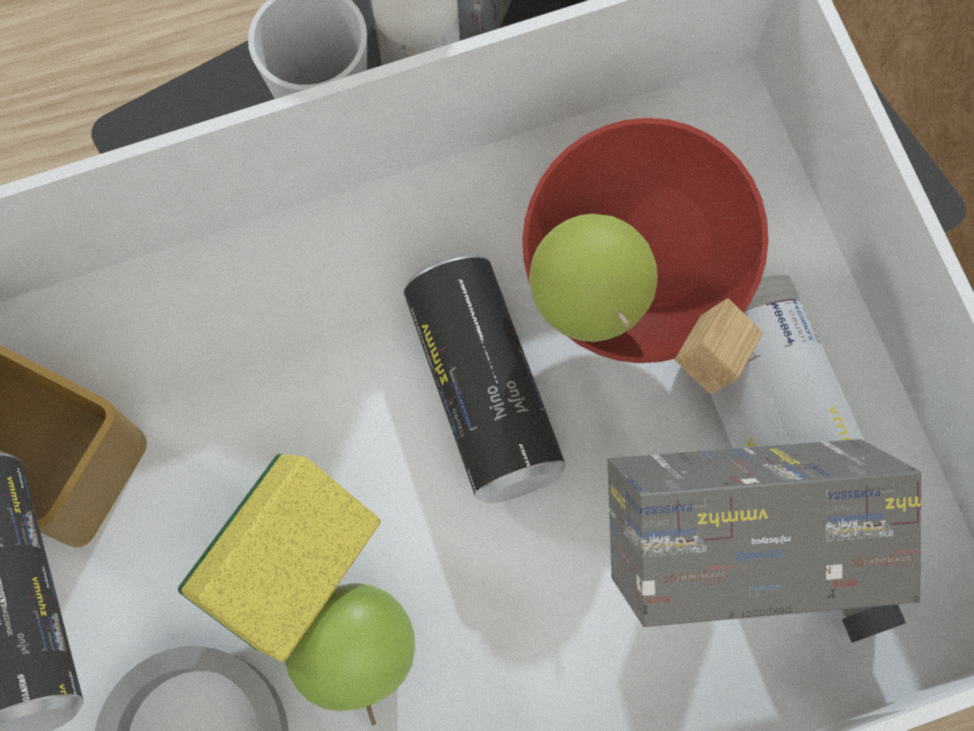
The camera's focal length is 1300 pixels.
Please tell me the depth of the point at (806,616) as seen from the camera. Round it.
~0.72 m

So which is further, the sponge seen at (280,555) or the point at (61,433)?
the point at (61,433)

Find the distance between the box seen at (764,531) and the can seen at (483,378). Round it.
~0.19 m

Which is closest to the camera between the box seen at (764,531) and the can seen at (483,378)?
the box

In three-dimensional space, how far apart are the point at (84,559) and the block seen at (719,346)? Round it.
~0.37 m

